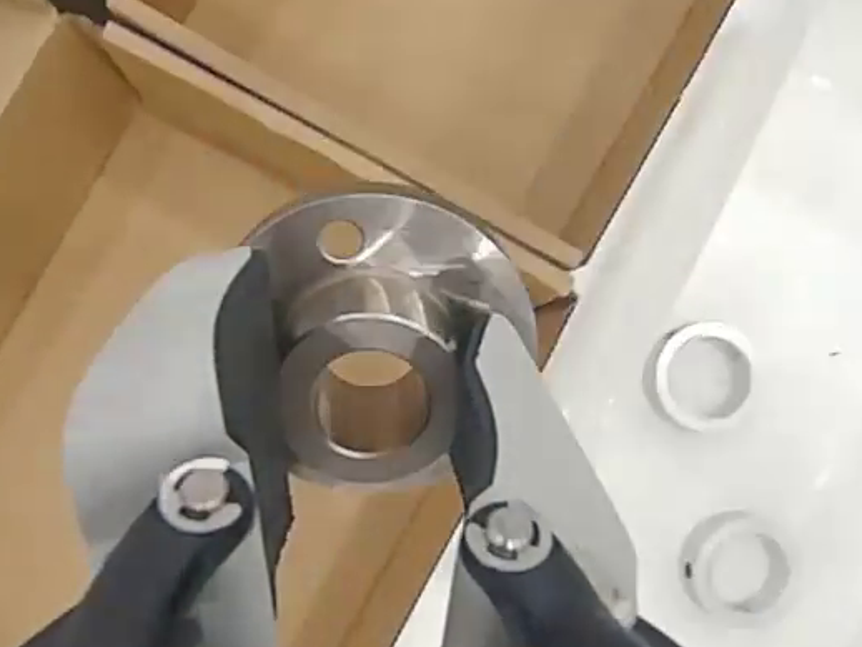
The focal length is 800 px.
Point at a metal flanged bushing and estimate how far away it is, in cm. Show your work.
Location: (386, 286)
Edge pixels: (376, 190), (425, 479)
Apparent size = sqrt((425 - 376)^2 + (479 - 190)^2) = 293 px
Actual size ≈ 4.9 cm
Distance from the camera = focal length * actual size / apparent size = 800 * 4.9 / 293 = 13.4 cm
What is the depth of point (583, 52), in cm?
36.7
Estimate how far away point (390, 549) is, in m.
0.357
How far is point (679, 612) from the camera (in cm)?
35.9
